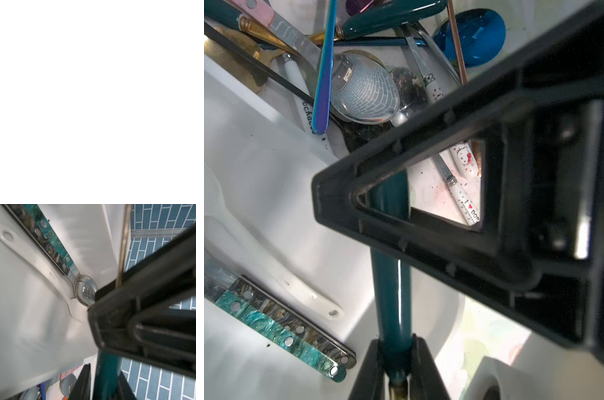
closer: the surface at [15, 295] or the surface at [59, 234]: the surface at [15, 295]
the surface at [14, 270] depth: 0.107 metres
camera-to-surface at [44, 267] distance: 0.130 metres
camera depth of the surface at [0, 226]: 0.091 metres
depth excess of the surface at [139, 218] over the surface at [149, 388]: 0.138 metres
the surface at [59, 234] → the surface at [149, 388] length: 0.602 metres
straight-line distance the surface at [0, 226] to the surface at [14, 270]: 0.034 metres
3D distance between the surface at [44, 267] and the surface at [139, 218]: 0.672 metres
